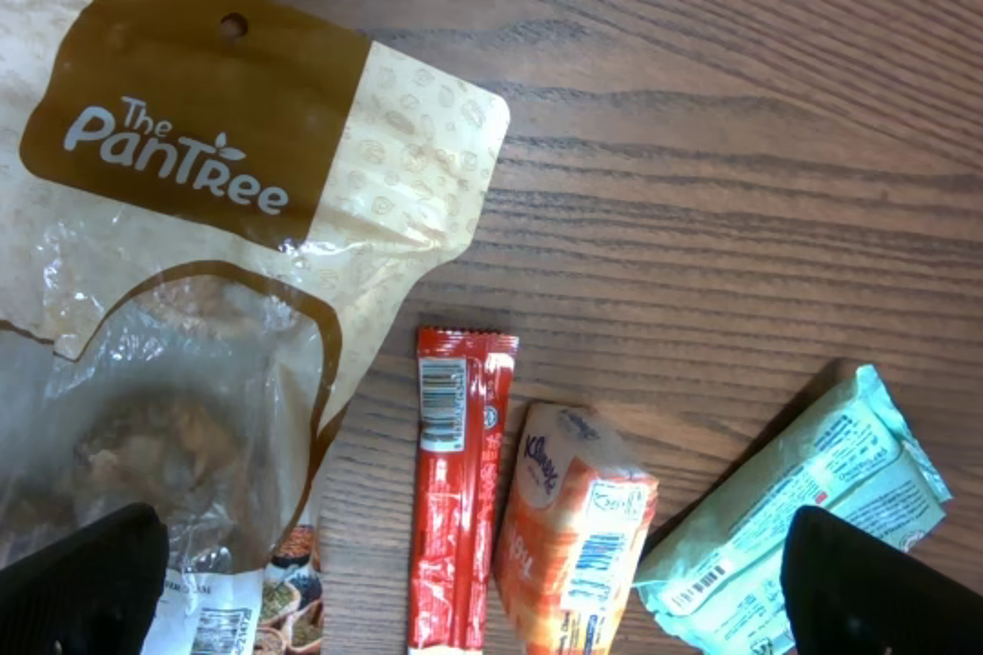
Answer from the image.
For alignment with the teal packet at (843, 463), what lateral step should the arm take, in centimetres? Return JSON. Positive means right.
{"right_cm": 14.4}
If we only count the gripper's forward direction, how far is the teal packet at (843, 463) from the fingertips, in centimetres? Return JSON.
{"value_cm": 10.8}
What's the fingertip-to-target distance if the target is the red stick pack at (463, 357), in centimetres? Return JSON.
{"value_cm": 10.3}
